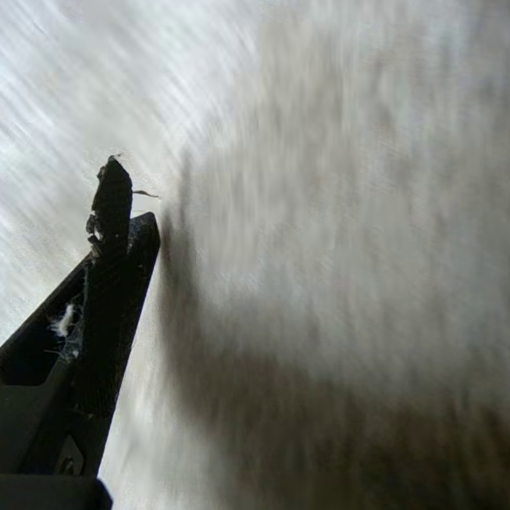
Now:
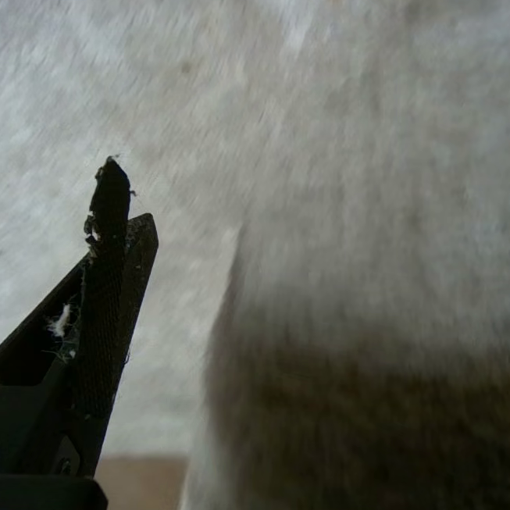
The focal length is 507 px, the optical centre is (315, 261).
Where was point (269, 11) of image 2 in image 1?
out of view
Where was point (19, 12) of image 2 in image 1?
out of view
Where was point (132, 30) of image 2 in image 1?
out of view
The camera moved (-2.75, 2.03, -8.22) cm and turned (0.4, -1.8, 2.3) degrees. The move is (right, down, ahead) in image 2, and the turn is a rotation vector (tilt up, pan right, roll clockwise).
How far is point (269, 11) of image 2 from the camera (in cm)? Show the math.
In image 1: out of view, so can't triangulate
Estimated depth ≈ 20.7 cm
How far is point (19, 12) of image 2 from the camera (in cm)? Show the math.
In image 1: out of view, so can't triangulate
Estimated depth ≈ 23.7 cm
